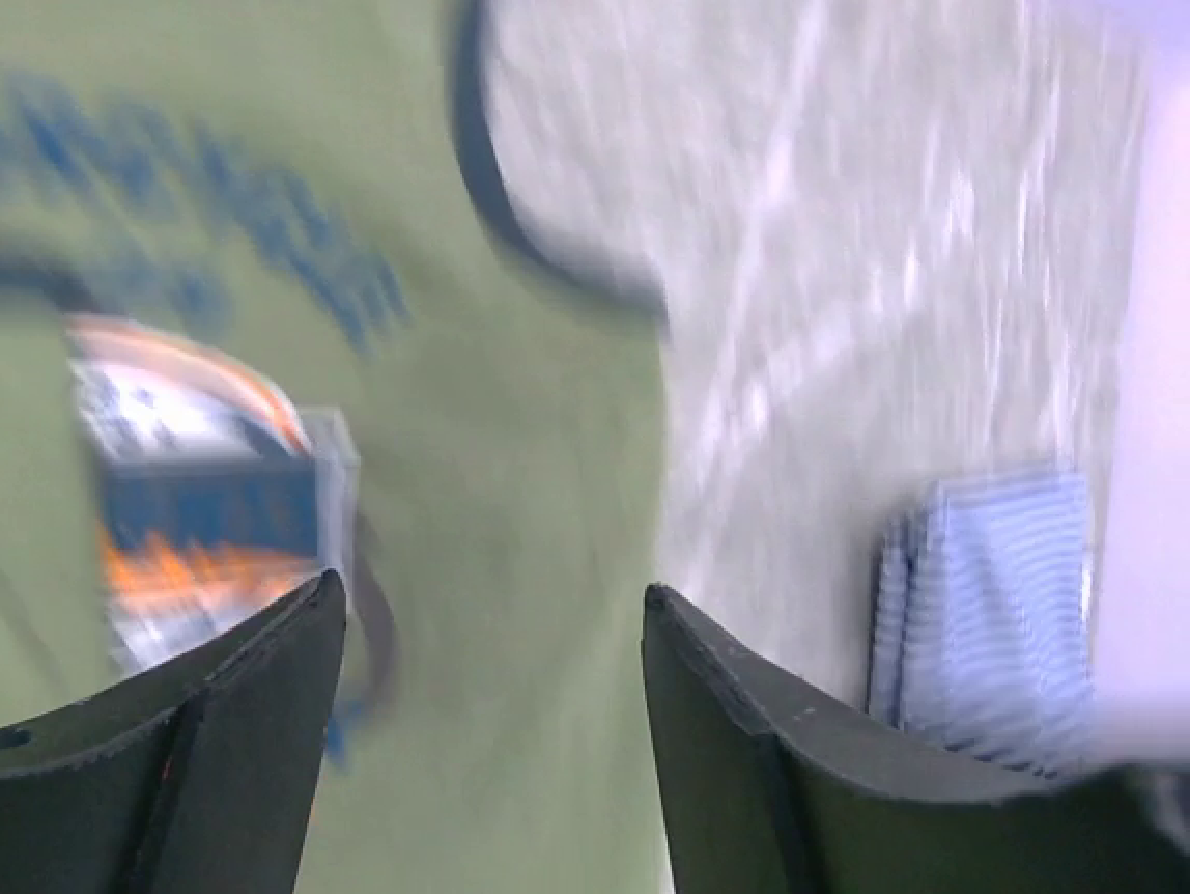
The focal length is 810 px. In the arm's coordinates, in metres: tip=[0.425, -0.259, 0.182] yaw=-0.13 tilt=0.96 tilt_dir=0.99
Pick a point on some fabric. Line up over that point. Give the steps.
Fabric: pixel (220, 175)
Going straight down, the gripper lands at: (262, 528)
Error right in the picture ≈ -0.015 m
Error up in the picture ≈ 0.121 m
Picture right, in the arm's axes = (cos(yaw), sin(yaw)) = (cos(-0.13), sin(-0.13)) = (0.992, -0.130)
Picture up, in the arm's axes = (-sin(yaw), cos(yaw)) = (0.130, 0.992)
Move = error right × picture right + error up × picture up = -0.015 × (0.992, -0.130) + 0.121 × (0.130, 0.992) = (0.001, 0.122) m
New position = tip + move = (0.425, -0.259) + (0.001, 0.122) = (0.426, -0.137) m
Length of the move = √(0.001² + 0.122²) = 0.122 m
Lined up before moving (within 0.02 m)? 0.122 ≥ 0.02, so no
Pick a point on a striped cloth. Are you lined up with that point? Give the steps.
Striped cloth: pixel (979, 641)
Going straight down, the gripper lands at: (262, 528)
Error right in the picture ≈ 0.412 m
Error up in the picture ≈ -0.078 m
Picture right, in the arm's axes = (cos(yaw), sin(yaw)) = (cos(-0.13), sin(-0.13)) = (0.992, -0.130)
Picture up, in the arm's axes = (-sin(yaw), cos(yaw)) = (0.130, 0.992)
Move = error right × picture right + error up × picture up = 0.412 × (0.992, -0.130) + (-0.078) × (0.130, 0.992) = (0.399, -0.131) m
New position = tip + move = (0.425, -0.259) + (0.399, -0.131) = (0.824, -0.390) m
Length of the move = √(0.399² + (-0.131)²) = 0.420 m
Lined up (within 0.02 m)? 0.420 ≥ 0.02, so no
